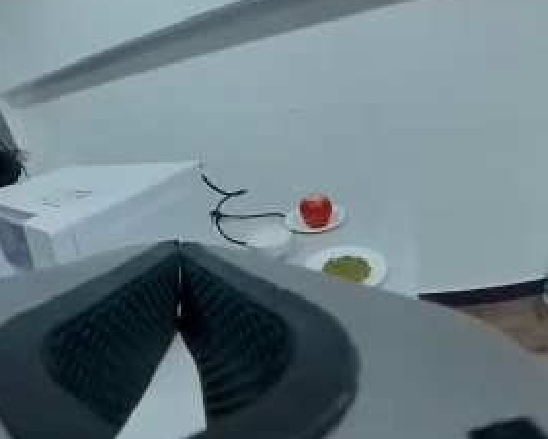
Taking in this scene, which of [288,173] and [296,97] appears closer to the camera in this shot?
[296,97]

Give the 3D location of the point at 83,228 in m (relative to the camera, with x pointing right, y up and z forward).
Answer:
(-0.217, -0.024, 0.331)

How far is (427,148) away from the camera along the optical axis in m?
1.227

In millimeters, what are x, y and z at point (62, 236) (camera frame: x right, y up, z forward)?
(-228, -35, 307)

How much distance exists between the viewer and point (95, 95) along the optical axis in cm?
157.9

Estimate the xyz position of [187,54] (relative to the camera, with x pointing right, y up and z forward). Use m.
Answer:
(-0.396, 0.780, 1.306)

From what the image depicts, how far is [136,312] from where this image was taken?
9.2 centimetres

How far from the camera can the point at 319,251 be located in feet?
2.352

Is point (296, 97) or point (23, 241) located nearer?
point (23, 241)

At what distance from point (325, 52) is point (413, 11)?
15.03 inches

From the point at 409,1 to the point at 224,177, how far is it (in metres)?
1.126

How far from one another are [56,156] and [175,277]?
2.413m

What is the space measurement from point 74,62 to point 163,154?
775 millimetres

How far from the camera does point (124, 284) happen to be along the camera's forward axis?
0.086 metres

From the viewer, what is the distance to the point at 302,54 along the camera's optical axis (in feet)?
3.864

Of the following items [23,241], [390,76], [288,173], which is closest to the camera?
[23,241]

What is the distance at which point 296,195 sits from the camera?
57.88 inches

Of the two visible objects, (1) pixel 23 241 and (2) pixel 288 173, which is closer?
(1) pixel 23 241

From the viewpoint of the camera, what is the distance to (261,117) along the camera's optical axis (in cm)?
135.3

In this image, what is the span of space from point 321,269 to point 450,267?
105.2cm

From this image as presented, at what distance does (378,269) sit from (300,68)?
92.9 cm

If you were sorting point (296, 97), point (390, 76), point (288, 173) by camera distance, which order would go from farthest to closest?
point (288, 173) > point (296, 97) > point (390, 76)

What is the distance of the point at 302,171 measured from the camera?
1.410 meters
